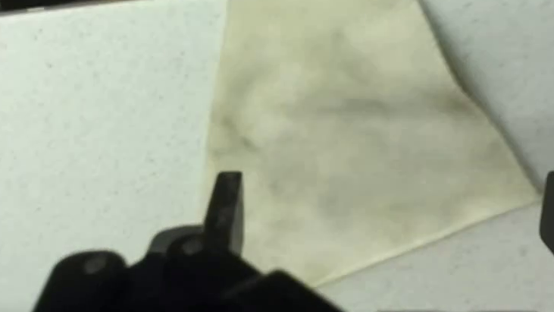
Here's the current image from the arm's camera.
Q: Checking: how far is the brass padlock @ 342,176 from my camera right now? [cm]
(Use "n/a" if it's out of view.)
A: n/a
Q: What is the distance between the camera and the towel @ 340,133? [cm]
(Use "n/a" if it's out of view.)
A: 34.7 cm
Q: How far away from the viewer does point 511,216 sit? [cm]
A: 34.0 cm
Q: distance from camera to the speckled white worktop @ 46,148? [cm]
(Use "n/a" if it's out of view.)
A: 42.1 cm
